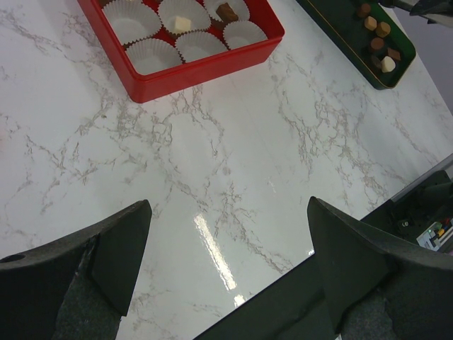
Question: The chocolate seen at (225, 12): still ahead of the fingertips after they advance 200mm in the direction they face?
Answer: Yep.

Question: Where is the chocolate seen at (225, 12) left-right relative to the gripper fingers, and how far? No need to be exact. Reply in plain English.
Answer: To be in line with the chocolate seen at (225, 12), the fingertips should slide 6mm to the left.

